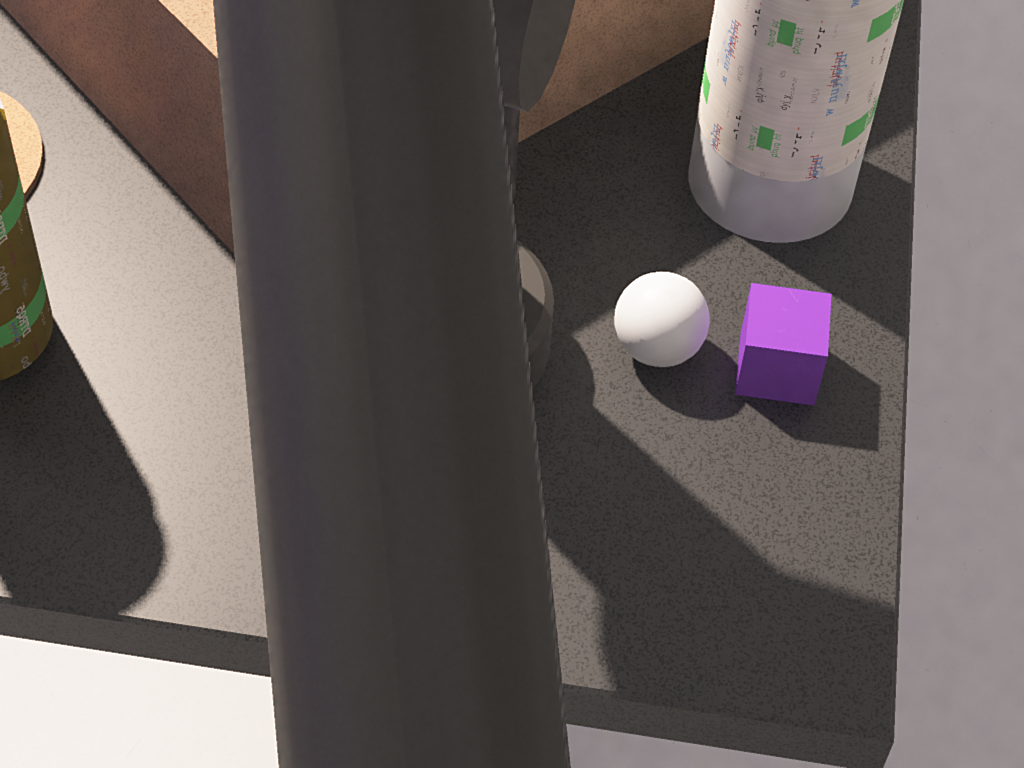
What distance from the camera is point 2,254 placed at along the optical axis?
0.75 m

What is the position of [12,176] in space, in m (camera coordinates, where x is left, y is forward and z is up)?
(0.190, 0.738, 0.079)

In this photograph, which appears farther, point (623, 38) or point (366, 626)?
point (623, 38)

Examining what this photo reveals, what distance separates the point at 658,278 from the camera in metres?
0.81

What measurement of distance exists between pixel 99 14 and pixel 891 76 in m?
0.38

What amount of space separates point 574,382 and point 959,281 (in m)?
1.05

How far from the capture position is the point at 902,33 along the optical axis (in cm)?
95.8

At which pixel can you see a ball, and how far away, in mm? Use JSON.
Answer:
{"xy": [662, 319], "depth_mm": 795}

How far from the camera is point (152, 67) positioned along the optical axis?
0.82 metres

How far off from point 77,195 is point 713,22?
0.29m

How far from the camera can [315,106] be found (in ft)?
1.12

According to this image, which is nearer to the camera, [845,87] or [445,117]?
[445,117]

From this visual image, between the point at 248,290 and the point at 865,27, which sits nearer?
the point at 248,290

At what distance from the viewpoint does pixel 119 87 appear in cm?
86.7

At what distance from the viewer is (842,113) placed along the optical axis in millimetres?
811

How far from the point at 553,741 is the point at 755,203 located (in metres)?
0.54

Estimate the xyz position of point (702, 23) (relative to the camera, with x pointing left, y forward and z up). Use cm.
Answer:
(-9.2, 93.9, 17.5)

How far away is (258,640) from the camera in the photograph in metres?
0.74
